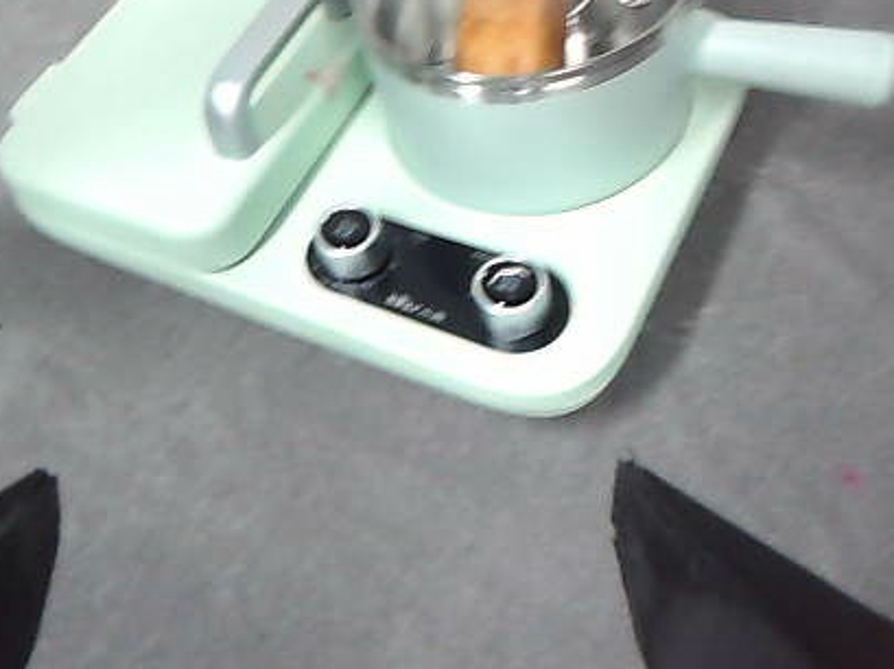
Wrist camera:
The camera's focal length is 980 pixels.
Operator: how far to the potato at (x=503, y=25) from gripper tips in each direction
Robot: Right by 3.0 inches; up by 0.4 inches; forward by 13.7 inches.
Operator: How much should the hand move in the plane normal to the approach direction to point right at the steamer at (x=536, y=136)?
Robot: Right by 3.5 inches; down by 1.3 inches.
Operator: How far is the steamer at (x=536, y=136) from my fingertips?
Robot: Approx. 13.1 inches.
